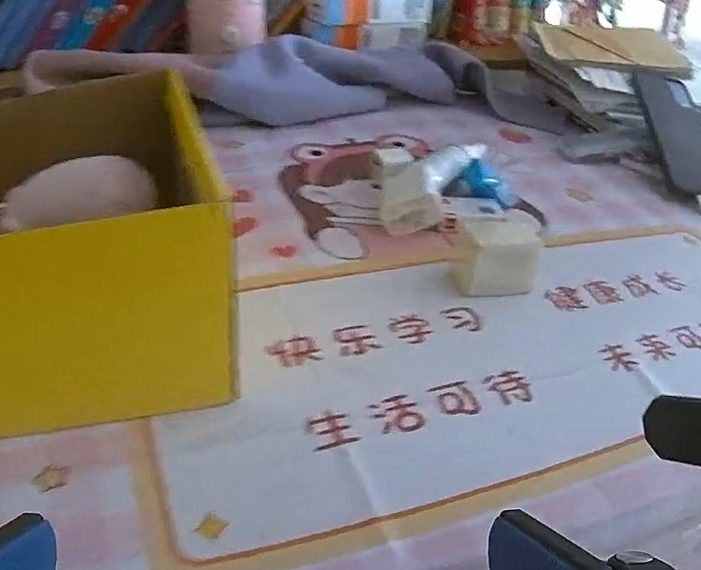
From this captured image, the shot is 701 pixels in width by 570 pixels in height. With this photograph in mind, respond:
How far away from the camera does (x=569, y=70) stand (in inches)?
28.01

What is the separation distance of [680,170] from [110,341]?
56.9 cm

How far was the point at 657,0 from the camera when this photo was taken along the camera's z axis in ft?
2.807

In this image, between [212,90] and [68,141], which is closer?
[68,141]

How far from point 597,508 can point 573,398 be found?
78mm

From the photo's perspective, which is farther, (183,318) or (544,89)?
(544,89)

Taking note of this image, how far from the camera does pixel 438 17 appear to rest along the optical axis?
0.846 metres

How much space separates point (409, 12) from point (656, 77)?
0.302 metres

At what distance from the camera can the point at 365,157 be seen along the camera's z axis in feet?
2.004

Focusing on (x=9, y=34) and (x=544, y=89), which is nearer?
(x=9, y=34)

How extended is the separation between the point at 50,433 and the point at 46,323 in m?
0.071

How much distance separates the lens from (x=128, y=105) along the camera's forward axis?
43.0 cm

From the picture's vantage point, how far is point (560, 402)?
14.36 inches

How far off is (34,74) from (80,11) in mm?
148

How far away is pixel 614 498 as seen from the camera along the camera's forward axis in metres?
0.309

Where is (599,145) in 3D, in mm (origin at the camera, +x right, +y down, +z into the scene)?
(263, -150, 663)

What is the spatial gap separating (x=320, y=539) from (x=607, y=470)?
0.157 meters

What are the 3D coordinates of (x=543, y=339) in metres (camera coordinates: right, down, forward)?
(0.122, 0.032, 0.410)

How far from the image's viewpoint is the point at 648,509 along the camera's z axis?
309 millimetres

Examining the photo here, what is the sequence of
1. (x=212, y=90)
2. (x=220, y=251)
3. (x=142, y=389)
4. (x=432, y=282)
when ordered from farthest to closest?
1. (x=212, y=90)
2. (x=432, y=282)
3. (x=142, y=389)
4. (x=220, y=251)

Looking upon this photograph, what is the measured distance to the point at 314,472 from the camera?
1.013 feet

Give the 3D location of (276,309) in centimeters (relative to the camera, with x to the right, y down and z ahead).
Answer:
(-4.5, 1.5, 41.0)

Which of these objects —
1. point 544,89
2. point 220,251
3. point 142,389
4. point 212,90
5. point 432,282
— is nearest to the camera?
point 220,251
